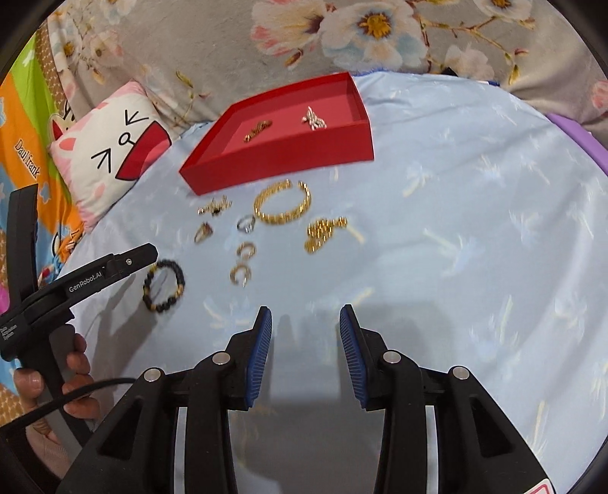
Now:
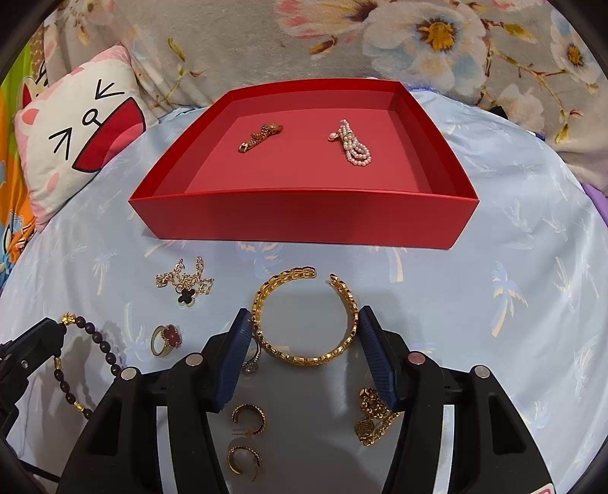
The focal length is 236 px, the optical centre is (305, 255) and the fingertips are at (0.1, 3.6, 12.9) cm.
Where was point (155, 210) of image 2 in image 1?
[196, 173]
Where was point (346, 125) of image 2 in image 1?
[310, 110]
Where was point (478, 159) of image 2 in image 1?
[416, 109]
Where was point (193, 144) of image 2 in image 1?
[213, 141]
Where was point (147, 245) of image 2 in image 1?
[191, 200]
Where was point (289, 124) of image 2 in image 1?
[276, 119]
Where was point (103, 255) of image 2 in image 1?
[156, 217]
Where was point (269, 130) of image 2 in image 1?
[263, 124]
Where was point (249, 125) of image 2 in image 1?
[249, 125]
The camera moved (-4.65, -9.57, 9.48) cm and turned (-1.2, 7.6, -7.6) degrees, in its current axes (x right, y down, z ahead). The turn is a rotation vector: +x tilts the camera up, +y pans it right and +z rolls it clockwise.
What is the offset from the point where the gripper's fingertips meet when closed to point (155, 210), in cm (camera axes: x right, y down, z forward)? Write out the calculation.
Match in image 1: (196, 173)
Lens distortion: too large to triangulate
Depth by eye: about 14.4 cm
Right of the camera: about -10.9 cm
Down from the camera: about -3.3 cm
From the fingertips = (right, down, depth) - fingertips = (-10.9, -3.3, 14.4) - (0.1, 3.6, 12.9) = (-11.0, -6.9, 1.5) cm
Between the fingers? no
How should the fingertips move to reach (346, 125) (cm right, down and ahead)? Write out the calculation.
Match in image 1: (310, 110)
Lens distortion: noticeable, but triangulation still works here
Without the rotation = (310, 110) rotated by (1.2, -7.6, 7.6) degrees = (298, 103)
Disparity in x = 298 - 346 = -48 px
Pixels from centre = 298 - 305 = -7 px
Depth = (focal length * move right - pixels from centre * move ahead) / disparity = (236 * (-4.65) - (-7) * 9.48) / (-48) = (-1097.4 - (-66.36)) / (-48) = -1031.04 / (-48) = 21.5 cm
Right of the camera: about 4.2 cm
Down from the camera: about -13.4 cm
From the fingertips = (right, down, depth) - fingertips = (4.2, -13.4, 21.5) - (0.1, 3.6, 12.9) = (4.1, -17.0, 8.6) cm
Between the fingers? no
